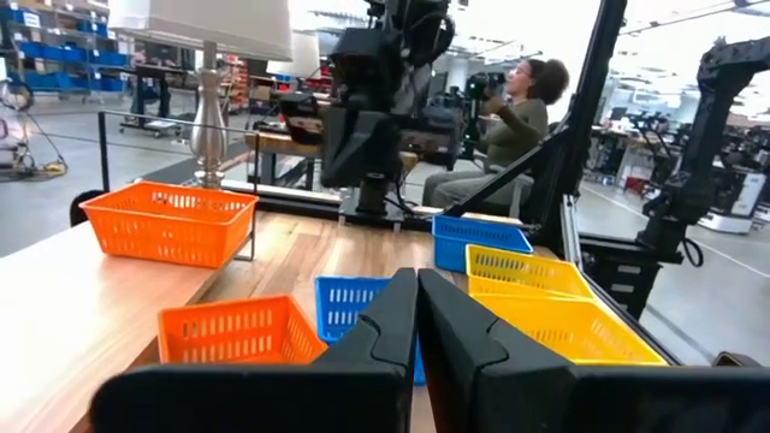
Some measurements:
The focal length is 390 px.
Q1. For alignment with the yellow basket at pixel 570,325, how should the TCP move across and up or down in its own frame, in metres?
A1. It's 0.208 metres right and 0.222 metres down in the gripper's frame.

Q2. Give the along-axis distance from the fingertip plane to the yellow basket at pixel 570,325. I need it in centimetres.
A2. Looks like 29.7 centimetres.

